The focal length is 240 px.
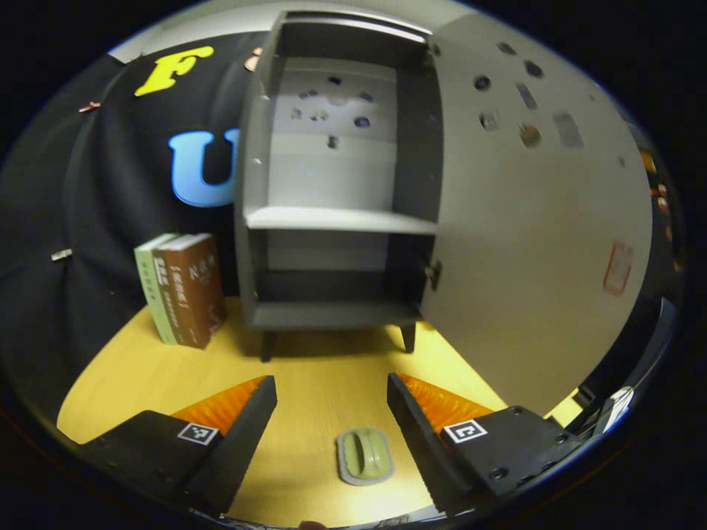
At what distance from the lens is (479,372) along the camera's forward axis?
287 millimetres

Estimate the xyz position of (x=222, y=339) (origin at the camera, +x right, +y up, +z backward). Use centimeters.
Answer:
(-31.8, -21.1, -48.9)

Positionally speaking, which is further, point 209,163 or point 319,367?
point 209,163

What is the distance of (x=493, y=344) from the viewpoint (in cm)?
27.2

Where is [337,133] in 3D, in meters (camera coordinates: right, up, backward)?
(-0.035, 0.424, -0.573)

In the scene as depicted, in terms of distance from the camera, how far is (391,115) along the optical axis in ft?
1.91

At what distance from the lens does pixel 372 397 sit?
1.218 ft

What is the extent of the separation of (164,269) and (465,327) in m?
0.58

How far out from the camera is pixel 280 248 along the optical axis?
63.8 centimetres

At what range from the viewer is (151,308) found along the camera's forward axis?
377mm

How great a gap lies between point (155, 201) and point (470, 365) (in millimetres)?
959

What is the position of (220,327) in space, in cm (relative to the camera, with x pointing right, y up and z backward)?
(-35.6, -19.3, -54.3)

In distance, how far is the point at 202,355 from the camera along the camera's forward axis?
41.5cm

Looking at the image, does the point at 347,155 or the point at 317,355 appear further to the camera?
the point at 347,155

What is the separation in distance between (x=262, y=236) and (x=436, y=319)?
1.434 feet

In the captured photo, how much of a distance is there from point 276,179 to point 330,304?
40.2cm

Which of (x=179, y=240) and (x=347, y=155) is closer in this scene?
(x=179, y=240)

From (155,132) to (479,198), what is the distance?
930mm

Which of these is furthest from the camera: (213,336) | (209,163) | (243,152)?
(209,163)

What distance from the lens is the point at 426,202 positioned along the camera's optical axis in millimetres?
485

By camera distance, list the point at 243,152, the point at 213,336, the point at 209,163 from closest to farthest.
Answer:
the point at 243,152
the point at 213,336
the point at 209,163

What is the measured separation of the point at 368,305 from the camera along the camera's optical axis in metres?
0.51

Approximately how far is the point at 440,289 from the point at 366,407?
279mm
